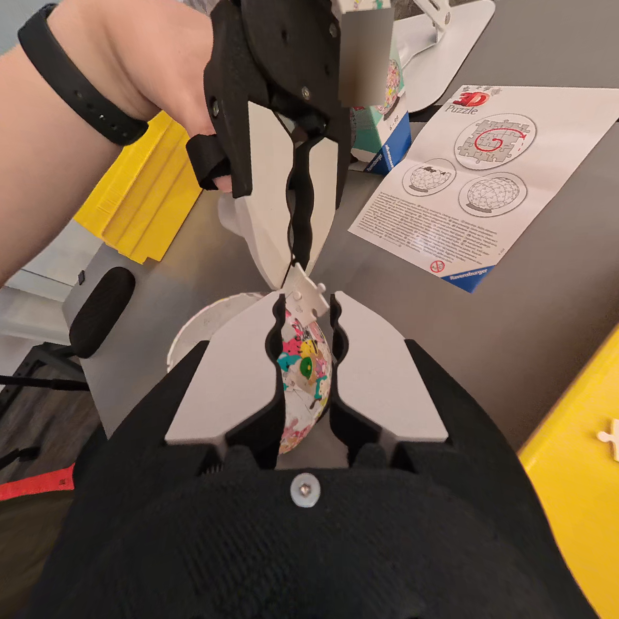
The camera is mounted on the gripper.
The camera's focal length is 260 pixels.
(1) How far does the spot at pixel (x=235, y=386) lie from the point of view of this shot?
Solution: About 7.7 centimeters.
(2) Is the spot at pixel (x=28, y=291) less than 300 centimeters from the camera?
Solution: Yes
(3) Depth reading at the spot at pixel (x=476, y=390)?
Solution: Its depth is about 19.4 centimeters.
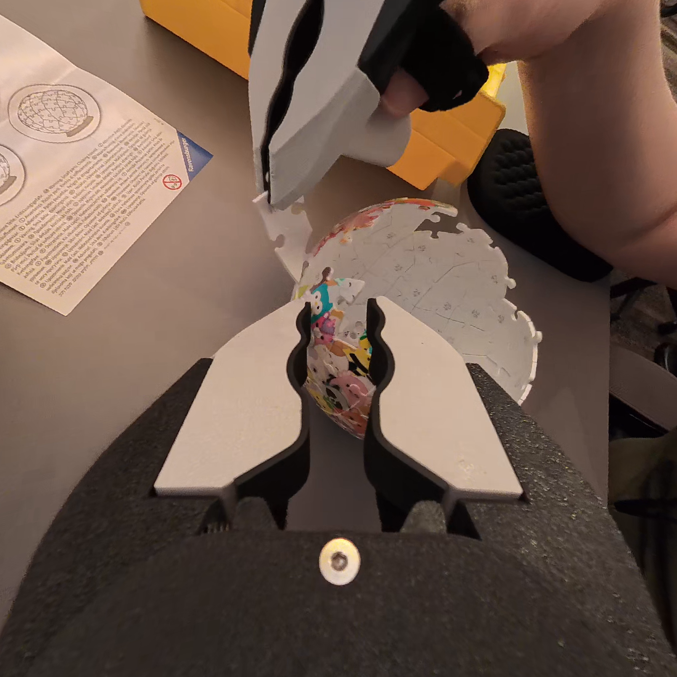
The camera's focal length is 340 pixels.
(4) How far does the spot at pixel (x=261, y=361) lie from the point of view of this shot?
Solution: About 9.4 centimeters.
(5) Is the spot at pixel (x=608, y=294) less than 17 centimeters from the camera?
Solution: No
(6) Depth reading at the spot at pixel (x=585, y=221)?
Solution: Its depth is about 29.5 centimeters.
